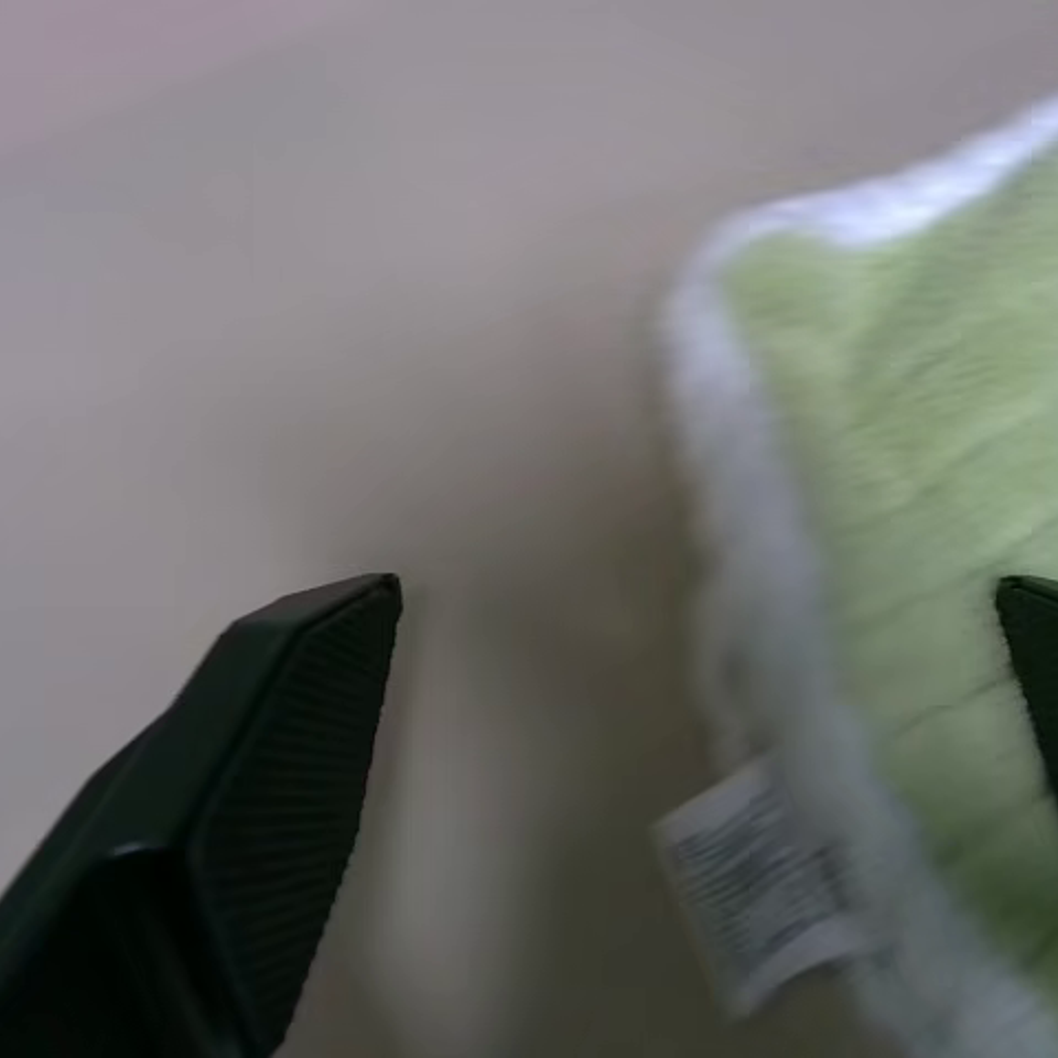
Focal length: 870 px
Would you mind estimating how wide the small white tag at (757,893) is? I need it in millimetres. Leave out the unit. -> 15
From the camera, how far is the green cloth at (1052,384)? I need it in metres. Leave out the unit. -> 0.104
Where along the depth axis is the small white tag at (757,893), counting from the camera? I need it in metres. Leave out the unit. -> 0.089
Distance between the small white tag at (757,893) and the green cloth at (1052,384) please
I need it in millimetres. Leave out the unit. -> 69
